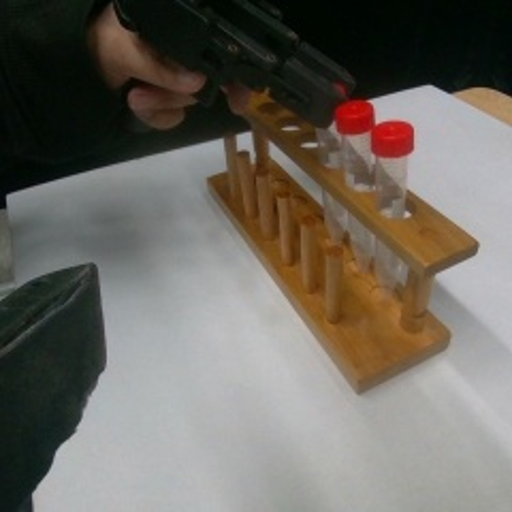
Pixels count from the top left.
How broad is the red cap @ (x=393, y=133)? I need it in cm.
1.9 centimeters

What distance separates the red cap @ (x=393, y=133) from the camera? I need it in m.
0.222 meters

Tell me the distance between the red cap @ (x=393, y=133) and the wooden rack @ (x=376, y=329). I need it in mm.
120 millimeters

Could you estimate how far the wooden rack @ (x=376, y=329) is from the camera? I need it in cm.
28.2 centimeters

